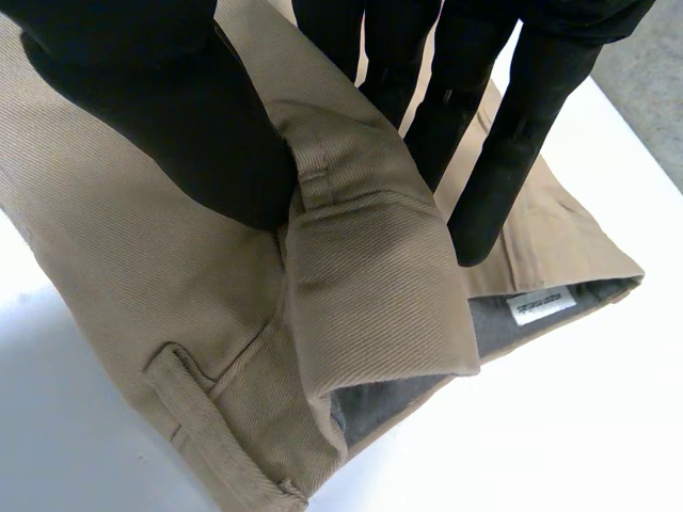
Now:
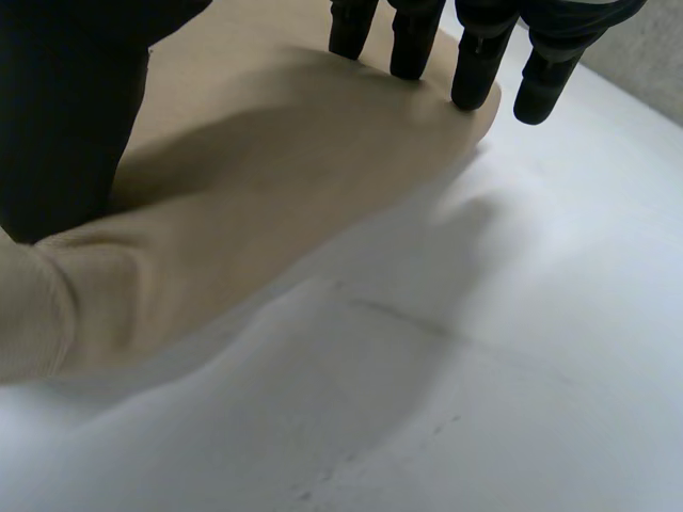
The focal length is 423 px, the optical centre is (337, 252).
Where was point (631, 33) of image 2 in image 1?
[629, 55]
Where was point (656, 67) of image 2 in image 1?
[638, 89]
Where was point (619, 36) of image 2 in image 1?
[619, 55]
